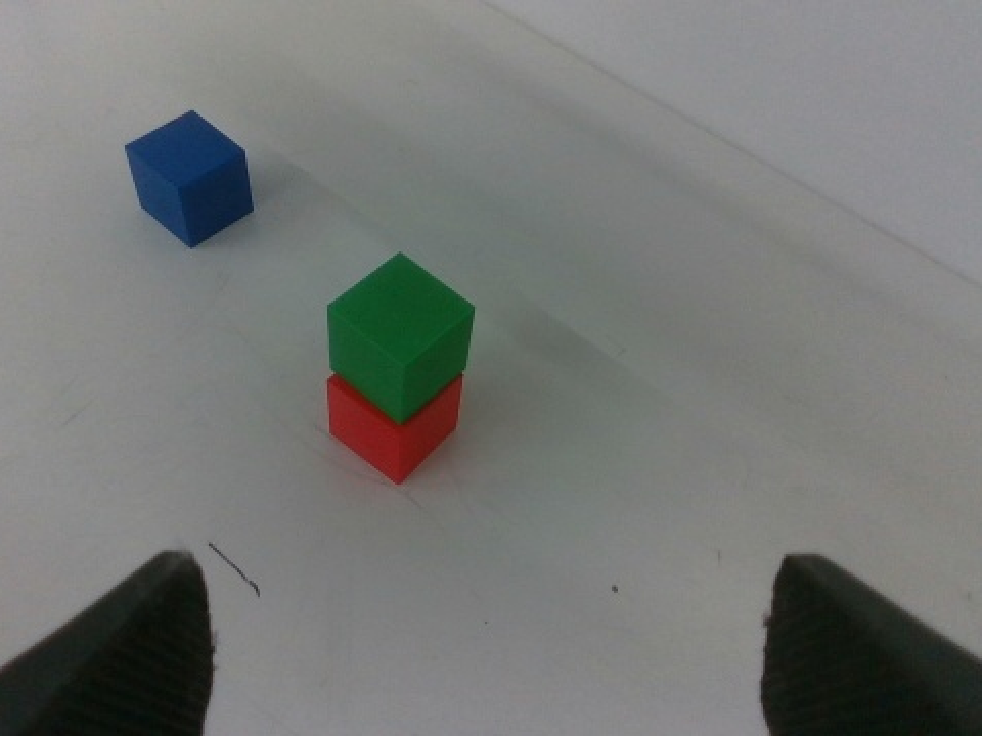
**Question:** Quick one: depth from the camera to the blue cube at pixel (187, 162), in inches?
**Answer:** 21.5

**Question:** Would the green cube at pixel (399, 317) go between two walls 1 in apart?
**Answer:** no

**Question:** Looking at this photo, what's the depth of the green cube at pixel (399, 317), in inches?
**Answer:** 16.8

